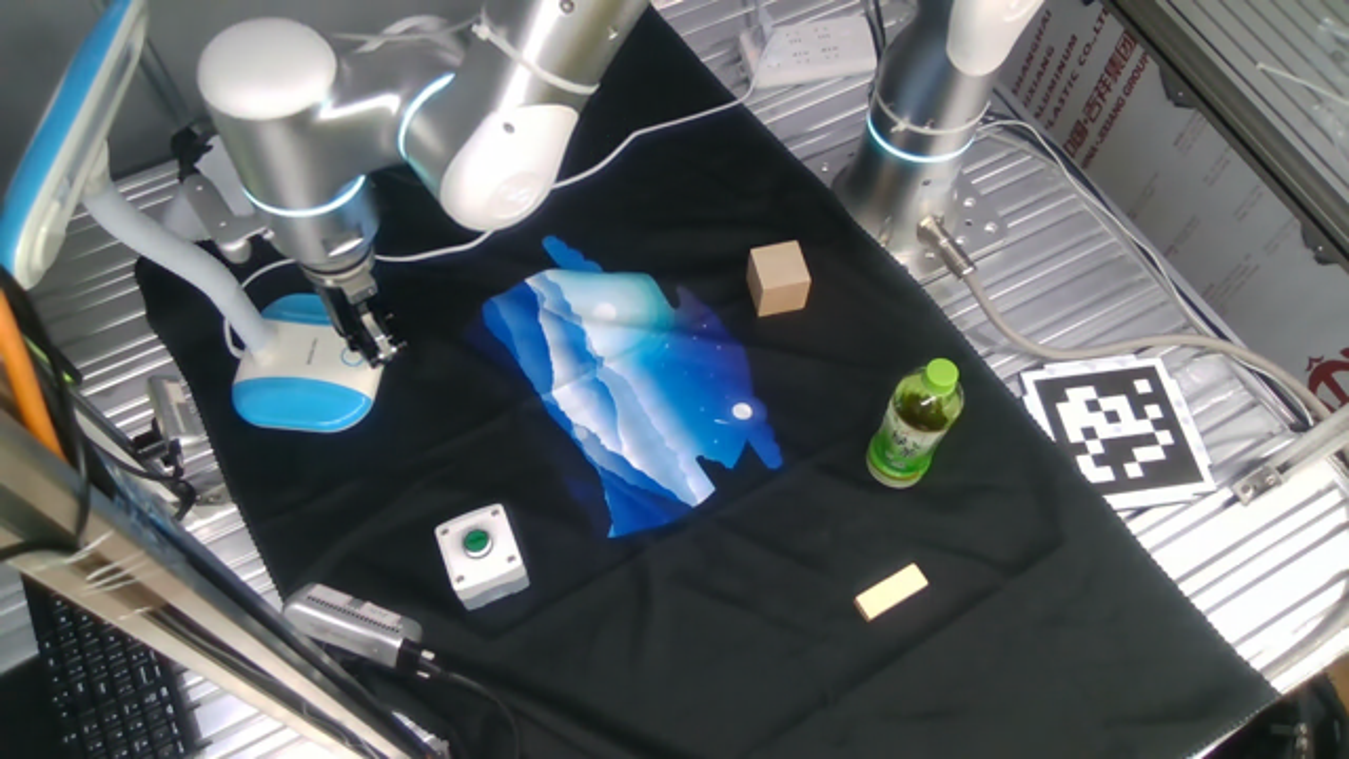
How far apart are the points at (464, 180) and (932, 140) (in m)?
0.570
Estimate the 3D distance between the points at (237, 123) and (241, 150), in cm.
3.2
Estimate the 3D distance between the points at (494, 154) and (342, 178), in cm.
15.2
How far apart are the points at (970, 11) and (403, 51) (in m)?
0.510
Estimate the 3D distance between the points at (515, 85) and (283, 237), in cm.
26.6
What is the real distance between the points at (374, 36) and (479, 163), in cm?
13.6
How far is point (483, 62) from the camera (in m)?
0.691
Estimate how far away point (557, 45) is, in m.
0.669
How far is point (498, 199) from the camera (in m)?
0.733
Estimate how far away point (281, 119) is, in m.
0.692
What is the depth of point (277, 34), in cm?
66.6
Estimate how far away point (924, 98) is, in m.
1.014
